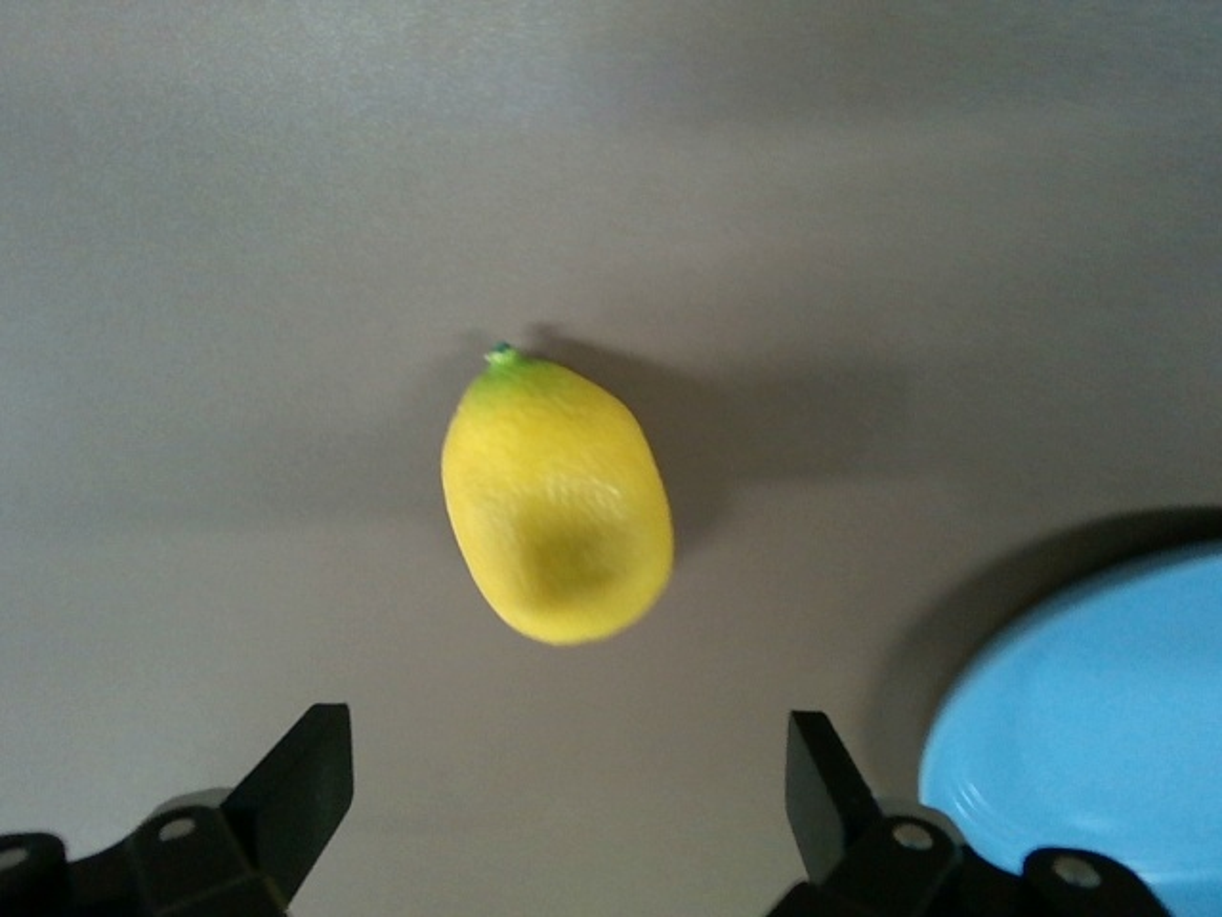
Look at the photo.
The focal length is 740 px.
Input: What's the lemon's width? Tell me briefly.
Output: Probably around 5.9 cm.
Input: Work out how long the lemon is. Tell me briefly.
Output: Somewhere around 9.0 cm.
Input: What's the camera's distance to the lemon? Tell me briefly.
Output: 19.0 cm, roughly.
